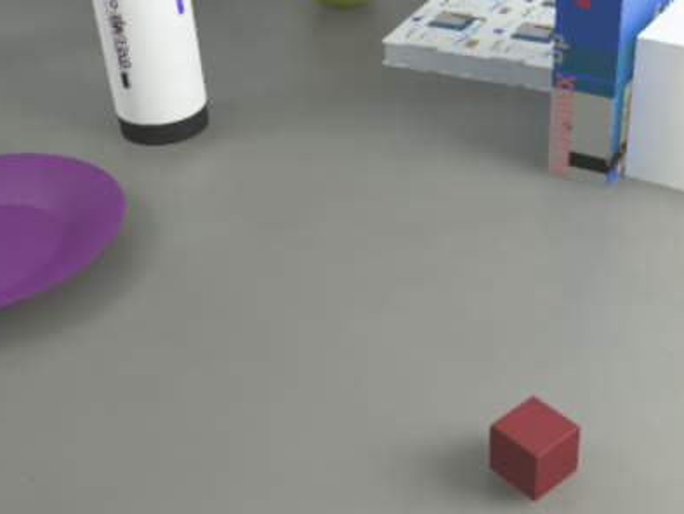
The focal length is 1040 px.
Operator: Measure the bottle at (143, 4) to the cube at (533, 447), straight line. Give it in inches. Leave out the unit.
Robot: 14.1
Operator: Measure point (535, 99) to point (77, 56), straight line. Give it in inches. Leave out the unit.
Robot: 13.5
Operator: Measure point (14, 176) to point (653, 108), straight line. Give it in inches. Leave out the unit.
Robot: 14.3
Operator: Measure point (594, 101) to point (676, 150), straight line. Give it in inches. Leave out the unit.
Robot: 2.1
Operator: Compute the depth of the bottle at (143, 4) in camera coordinates. Give it in inches. Leave out the unit.
Robot: 23.6
Operator: What depth does the camera see the cube at (533, 447) at? Give it in inches. Leave out the unit.
Robot: 15.2
Operator: depth of point (535, 99)
Give it in inches. Leave out the unit.
Robot: 26.4
Operator: Does point (676, 150) appear closer to the camera than point (72, 405) in this picture?
Robot: Nope
